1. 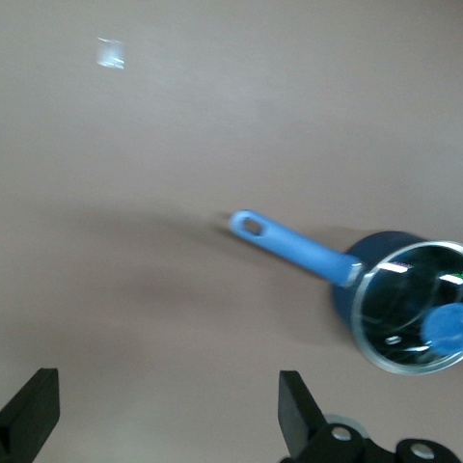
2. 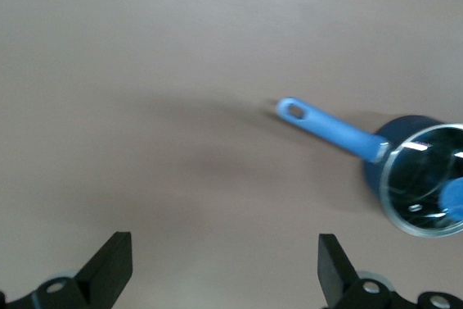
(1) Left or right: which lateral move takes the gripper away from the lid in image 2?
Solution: left
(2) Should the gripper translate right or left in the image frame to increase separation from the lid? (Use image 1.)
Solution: left
